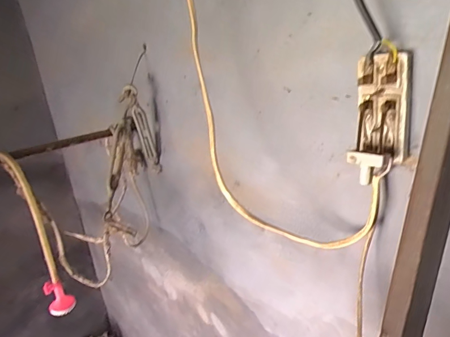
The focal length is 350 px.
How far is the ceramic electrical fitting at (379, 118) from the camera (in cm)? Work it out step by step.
Edge pixels: (375, 53), (370, 182)
True size: about 16.5 cm
Size in pixels = sqrt((375 - 370)^2 + (182 - 53)^2) = 129 px
Depth = focal length * true size / size in pixels = 350 * 16.5 / 129 = 44.8 cm
